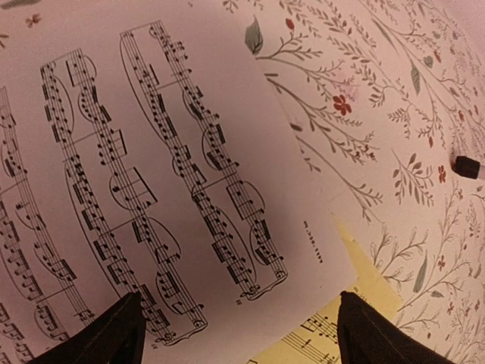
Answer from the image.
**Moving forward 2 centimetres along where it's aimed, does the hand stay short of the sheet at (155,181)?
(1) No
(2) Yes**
(2) Yes

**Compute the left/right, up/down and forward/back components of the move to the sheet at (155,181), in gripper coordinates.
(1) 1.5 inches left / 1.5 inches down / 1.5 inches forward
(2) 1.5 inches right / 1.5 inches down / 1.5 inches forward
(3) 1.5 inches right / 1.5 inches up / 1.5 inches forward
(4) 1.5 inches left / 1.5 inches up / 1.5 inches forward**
(4) 1.5 inches left / 1.5 inches up / 1.5 inches forward

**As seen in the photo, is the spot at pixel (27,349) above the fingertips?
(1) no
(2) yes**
(1) no

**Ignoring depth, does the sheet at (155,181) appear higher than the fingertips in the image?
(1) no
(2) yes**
(2) yes

